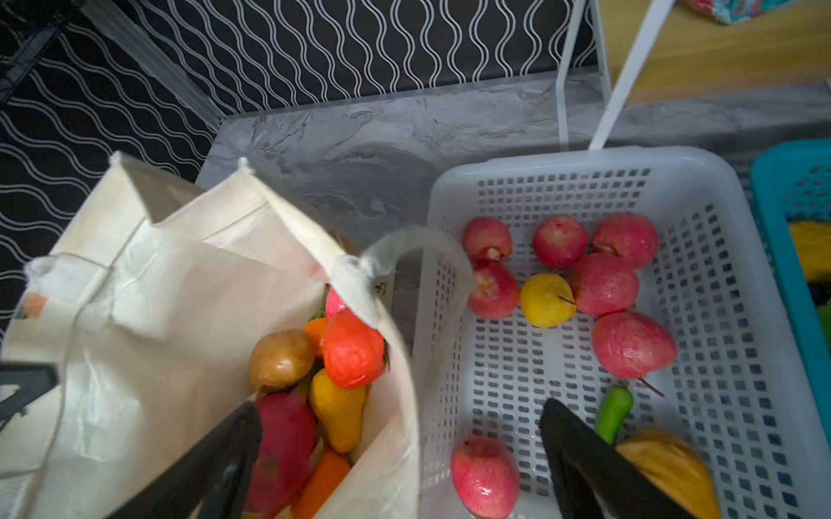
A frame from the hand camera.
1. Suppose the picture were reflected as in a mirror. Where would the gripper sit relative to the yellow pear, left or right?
Left
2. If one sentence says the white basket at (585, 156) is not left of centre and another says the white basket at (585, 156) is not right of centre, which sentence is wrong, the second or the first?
The second
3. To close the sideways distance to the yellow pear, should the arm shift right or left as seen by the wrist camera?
Left
